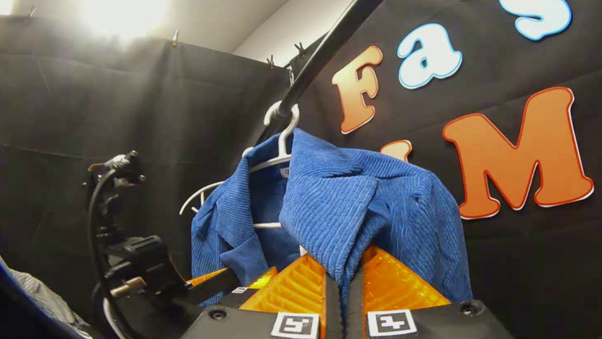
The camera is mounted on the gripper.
Depth to the point at (397,88), please.
(A) 109 mm
(B) 213 mm
(C) 415 mm
(D) 807 mm
Answer: D
Which is at less depth: the point at (131,92) or the point at (500,8)?
(A) the point at (500,8)
(B) the point at (131,92)
Answer: A
Depth reading at the point at (558,65)?
(A) 1634 mm
(B) 350 mm
(C) 756 mm
Answer: B
How far does the point at (385,56) lie from the point of view of this shot?
(A) 1320 mm
(B) 3189 mm
(C) 2052 mm
(D) 850 mm
Answer: D
Estimate depth: the point at (507,127).
(A) 2014 mm
(B) 1002 mm
(C) 248 mm
(D) 499 mm
Answer: D
please estimate depth for the point at (153,96)
(A) 1116 mm
(B) 4658 mm
(C) 2280 mm
Answer: A
How far is it from the point at (507,127) over to the point at (558,65)?
(A) 240 mm
(B) 399 mm
Answer: A
what is distance between the point at (153,96) and the point at (131,92)
(A) 145 mm
(B) 83 mm
(C) 255 mm
Answer: A
